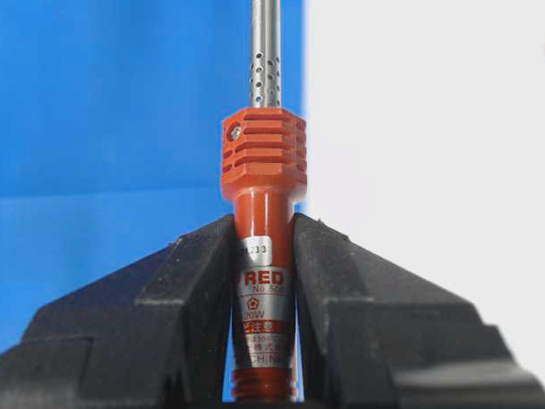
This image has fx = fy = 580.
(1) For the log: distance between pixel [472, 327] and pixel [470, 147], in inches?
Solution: Approximately 7.8in.
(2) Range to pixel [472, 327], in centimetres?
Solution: It's 7.5cm away.
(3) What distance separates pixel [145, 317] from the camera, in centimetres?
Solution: It's 7.6cm away.
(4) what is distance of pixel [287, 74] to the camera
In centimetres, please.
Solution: About 28.2cm from the camera.
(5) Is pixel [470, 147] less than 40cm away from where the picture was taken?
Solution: yes
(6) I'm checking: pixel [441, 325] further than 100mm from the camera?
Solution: no
